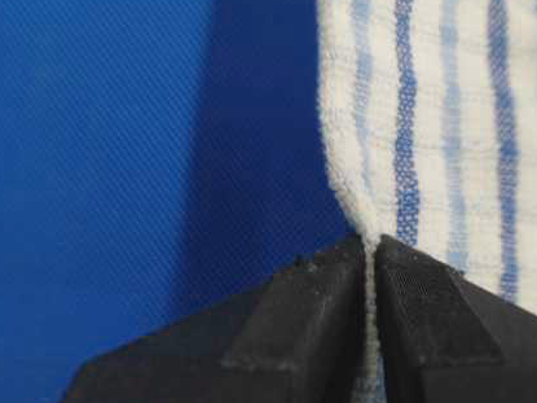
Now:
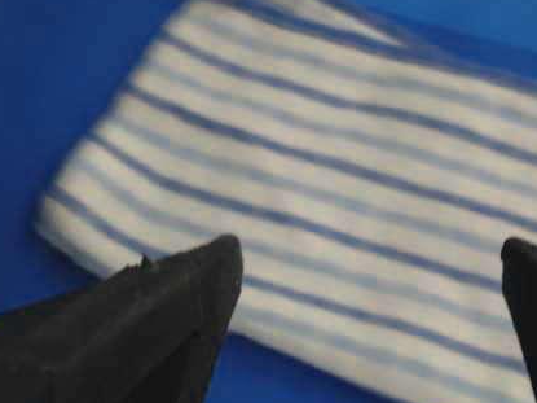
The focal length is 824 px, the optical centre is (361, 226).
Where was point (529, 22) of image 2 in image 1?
out of view
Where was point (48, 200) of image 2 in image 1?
out of view
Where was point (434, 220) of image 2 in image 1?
out of view
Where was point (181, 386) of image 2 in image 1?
on the gripper
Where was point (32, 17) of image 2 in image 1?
out of view
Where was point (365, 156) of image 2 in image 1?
out of view
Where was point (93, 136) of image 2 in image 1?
out of view
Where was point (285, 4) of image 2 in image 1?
out of view
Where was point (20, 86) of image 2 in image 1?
out of view
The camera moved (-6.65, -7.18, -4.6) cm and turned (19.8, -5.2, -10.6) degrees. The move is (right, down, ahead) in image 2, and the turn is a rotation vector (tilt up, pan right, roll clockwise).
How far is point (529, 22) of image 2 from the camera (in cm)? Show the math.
Match in image 1: out of view, so can't triangulate
Estimated depth: about 34.3 cm
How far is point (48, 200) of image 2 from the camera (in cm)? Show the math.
Match in image 1: out of view, so can't triangulate
Estimated depth: about 29.1 cm
